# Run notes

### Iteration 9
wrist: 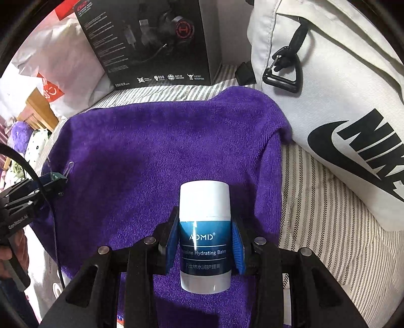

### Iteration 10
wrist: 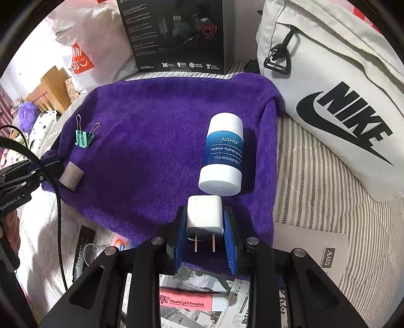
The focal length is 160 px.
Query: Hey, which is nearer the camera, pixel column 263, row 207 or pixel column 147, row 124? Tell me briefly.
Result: I'd say pixel column 263, row 207.
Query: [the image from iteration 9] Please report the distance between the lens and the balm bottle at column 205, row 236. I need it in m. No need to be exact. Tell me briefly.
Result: 0.09 m.
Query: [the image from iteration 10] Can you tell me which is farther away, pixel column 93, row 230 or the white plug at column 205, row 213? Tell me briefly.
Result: Pixel column 93, row 230 is further.
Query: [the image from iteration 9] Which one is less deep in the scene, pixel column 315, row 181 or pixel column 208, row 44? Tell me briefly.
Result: Pixel column 315, row 181, by the look of it.
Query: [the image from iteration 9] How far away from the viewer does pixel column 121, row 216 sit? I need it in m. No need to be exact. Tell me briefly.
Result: Maybe 0.14 m.
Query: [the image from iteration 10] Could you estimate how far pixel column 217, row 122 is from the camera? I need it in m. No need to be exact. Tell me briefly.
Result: Depth: 0.14 m.
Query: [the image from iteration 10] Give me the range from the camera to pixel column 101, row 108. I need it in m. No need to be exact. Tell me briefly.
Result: Estimated at 0.23 m.
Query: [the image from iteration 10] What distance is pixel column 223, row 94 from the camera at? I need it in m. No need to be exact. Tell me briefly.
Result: 0.19 m or so.
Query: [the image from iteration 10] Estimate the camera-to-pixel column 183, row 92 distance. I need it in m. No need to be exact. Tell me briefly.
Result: I'd say 0.20 m.
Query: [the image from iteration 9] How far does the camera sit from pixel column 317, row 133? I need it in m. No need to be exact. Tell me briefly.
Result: I'd estimate 0.11 m.
